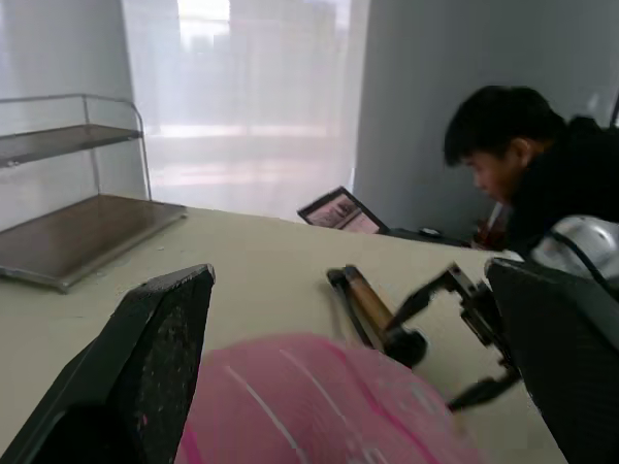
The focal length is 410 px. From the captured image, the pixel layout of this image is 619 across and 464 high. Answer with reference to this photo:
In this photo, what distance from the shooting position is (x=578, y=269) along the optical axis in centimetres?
30.9

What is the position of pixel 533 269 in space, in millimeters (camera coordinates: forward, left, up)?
(85, -48, -8)

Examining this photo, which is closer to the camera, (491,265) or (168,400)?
(168,400)

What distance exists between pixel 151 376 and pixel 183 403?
17 mm

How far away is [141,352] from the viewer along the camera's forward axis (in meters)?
0.063

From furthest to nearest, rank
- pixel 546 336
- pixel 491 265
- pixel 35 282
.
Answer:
pixel 35 282 → pixel 491 265 → pixel 546 336

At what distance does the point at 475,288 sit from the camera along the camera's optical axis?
0.364 metres

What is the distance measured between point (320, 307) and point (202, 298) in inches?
16.33

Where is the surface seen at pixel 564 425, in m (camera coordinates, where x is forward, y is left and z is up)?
(0.072, -0.046, -0.035)

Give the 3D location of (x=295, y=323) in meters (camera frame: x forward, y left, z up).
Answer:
(0.466, 0.016, -0.105)

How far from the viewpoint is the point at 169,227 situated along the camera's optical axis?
0.723 metres

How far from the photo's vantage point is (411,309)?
37.0cm

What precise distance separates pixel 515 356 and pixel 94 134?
0.725m

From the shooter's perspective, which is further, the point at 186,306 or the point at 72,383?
the point at 186,306

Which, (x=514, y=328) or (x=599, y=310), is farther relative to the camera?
(x=514, y=328)

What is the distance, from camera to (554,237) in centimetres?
34.1

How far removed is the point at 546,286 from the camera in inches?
3.02

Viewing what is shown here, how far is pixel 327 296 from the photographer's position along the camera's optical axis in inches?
20.61

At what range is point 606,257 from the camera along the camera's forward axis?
309mm

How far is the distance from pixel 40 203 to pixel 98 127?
195 millimetres

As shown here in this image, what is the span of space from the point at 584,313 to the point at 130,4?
113.2cm

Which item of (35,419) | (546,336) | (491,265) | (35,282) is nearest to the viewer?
(35,419)
